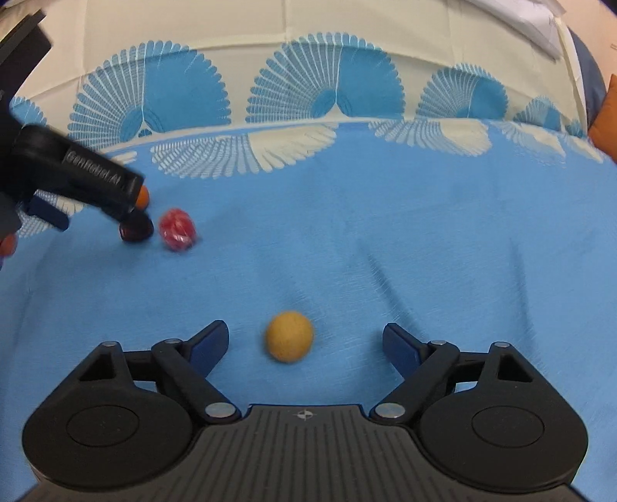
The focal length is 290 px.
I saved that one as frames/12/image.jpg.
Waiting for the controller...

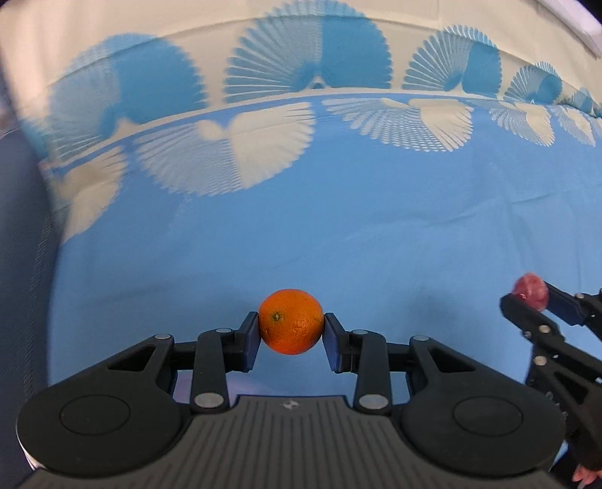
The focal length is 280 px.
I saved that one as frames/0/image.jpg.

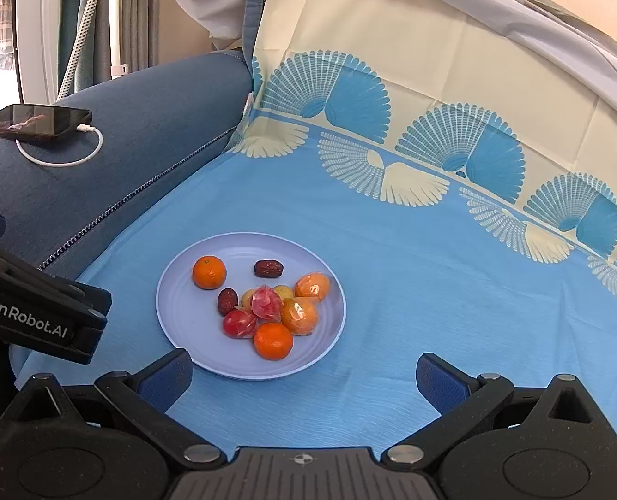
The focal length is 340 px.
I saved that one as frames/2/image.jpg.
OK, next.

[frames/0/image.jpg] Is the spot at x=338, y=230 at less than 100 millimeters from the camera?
no
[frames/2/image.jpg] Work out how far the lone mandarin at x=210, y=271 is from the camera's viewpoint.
370 millimeters
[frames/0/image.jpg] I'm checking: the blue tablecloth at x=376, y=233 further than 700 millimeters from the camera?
no
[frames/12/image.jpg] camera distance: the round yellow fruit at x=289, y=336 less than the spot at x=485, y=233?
yes
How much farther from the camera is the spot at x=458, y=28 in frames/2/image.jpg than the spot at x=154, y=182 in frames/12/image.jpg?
223 millimeters
